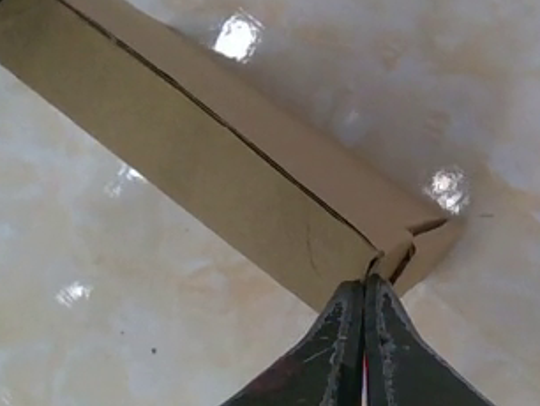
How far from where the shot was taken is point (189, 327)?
262 millimetres

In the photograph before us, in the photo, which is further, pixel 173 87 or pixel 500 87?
pixel 500 87

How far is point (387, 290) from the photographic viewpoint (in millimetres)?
136

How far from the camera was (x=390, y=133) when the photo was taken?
9.32 inches

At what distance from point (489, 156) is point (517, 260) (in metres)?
0.036

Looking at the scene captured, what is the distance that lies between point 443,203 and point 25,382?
0.177 metres

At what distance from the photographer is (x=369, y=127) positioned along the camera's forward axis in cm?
23.9

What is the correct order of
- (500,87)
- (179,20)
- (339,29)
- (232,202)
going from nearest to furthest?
(232,202) < (500,87) < (339,29) < (179,20)

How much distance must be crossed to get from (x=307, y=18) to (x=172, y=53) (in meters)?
0.081

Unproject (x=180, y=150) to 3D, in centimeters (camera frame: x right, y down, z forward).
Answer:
(-2.0, -1.2, 16.9)

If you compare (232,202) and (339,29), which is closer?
(232,202)

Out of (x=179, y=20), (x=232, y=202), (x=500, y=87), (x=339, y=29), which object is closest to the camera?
(x=232, y=202)

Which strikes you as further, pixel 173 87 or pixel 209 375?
pixel 209 375

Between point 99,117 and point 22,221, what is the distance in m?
0.125

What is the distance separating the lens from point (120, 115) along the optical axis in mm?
176

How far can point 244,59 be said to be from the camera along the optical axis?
0.840ft

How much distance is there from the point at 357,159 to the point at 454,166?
3.3cm

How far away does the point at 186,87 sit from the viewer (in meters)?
0.167

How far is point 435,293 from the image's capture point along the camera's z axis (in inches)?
9.06

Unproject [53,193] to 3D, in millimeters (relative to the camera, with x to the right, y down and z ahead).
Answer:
(-82, -4, 283)

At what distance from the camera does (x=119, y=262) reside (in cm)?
27.2

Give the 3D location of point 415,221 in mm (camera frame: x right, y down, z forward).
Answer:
(38, 5, 178)

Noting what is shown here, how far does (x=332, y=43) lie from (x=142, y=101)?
9.5cm
